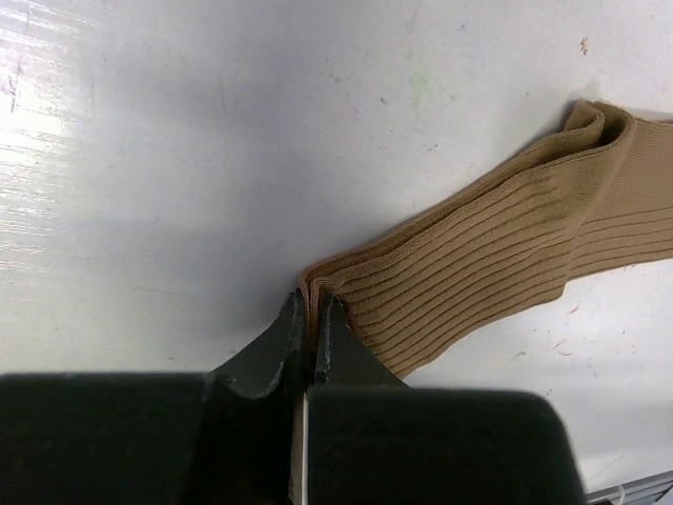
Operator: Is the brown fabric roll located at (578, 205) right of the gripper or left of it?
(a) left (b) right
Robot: (b)
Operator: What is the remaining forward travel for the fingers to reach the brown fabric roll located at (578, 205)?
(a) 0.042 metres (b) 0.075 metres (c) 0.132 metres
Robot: (a)
